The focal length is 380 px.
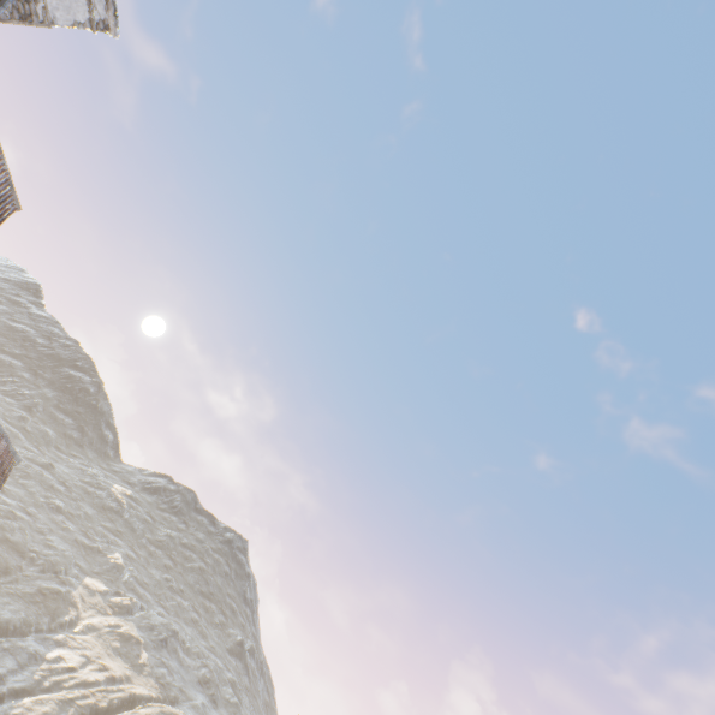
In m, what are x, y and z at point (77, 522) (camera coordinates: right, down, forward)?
(-48.15, 28.17, 65.52)

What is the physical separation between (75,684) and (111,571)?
2819 cm

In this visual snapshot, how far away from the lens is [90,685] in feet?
124

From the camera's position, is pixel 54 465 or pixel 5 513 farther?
pixel 54 465

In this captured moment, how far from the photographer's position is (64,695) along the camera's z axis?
3397cm

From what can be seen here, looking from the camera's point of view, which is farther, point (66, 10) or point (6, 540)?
point (6, 540)

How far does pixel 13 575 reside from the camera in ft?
139

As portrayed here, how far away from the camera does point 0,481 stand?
19.9 meters

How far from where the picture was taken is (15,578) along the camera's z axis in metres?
41.9

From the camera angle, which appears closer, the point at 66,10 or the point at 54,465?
the point at 66,10

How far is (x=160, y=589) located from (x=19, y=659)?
4344 cm

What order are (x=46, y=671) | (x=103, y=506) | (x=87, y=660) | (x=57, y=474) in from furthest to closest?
(x=103, y=506) → (x=57, y=474) → (x=87, y=660) → (x=46, y=671)

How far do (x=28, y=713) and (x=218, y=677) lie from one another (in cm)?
4223

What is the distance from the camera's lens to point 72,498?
70244mm

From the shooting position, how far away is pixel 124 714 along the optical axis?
37.1 m

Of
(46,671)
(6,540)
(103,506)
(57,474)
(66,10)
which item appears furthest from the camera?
(103,506)

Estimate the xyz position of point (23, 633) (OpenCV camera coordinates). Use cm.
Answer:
(-3274, 2699, 3737)

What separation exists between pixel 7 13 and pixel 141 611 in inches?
2882

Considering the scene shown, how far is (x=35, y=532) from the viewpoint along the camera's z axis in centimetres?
5164

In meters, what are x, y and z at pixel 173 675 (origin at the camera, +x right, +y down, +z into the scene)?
(-24.82, 42.78, 51.77)

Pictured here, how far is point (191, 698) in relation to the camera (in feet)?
168

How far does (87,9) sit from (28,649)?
163 feet

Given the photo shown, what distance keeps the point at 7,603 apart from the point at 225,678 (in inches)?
1743
